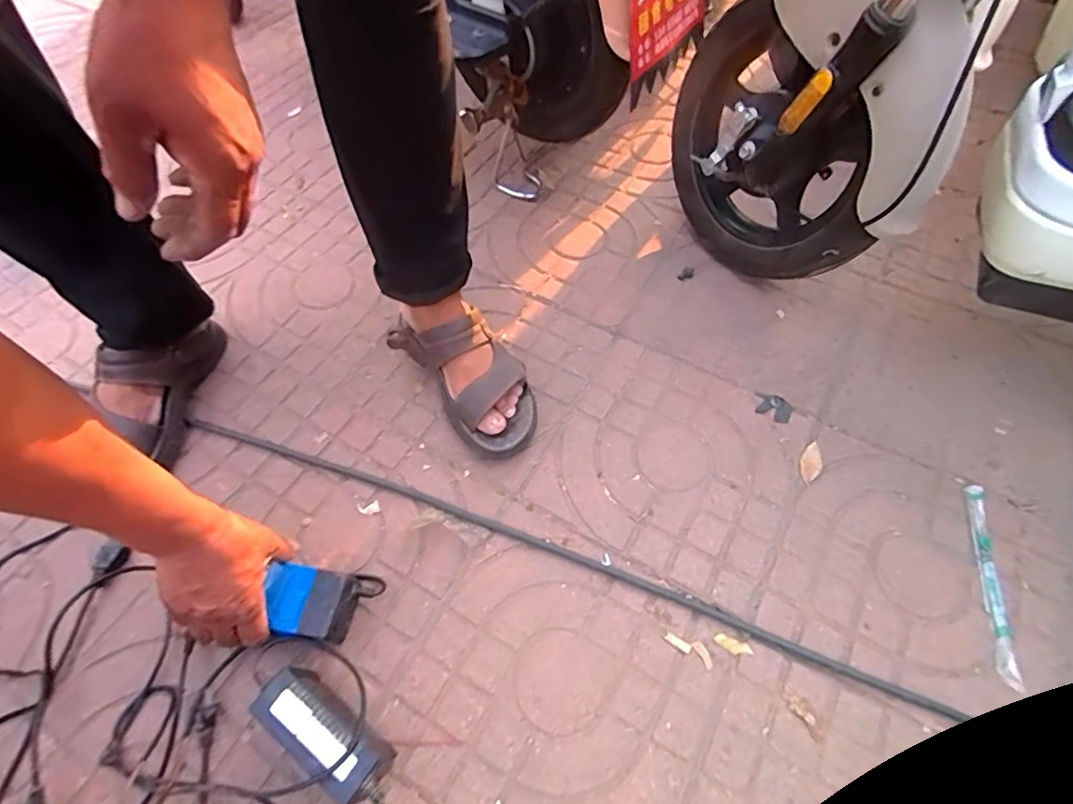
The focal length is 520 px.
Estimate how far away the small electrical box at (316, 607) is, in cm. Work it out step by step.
Opposite edges: (264, 598), (359, 598)
Real size ≈ 9.8 cm
Size in pixels = 359 - 264 = 95 px
Depth = focal length * real size / size in pixels = 520 * 9.8 / 95 = 53.6 cm
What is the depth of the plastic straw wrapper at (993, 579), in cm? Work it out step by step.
Opposite edges: (971, 484), (1012, 688)
Real size ≈ 23.8 cm
Size in pixels = sqrt((1012 - 971)^2 + (688 - 484)^2) = 208 px
Depth = focal length * real size / size in pixels = 520 * 23.8 / 208 = 59.5 cm
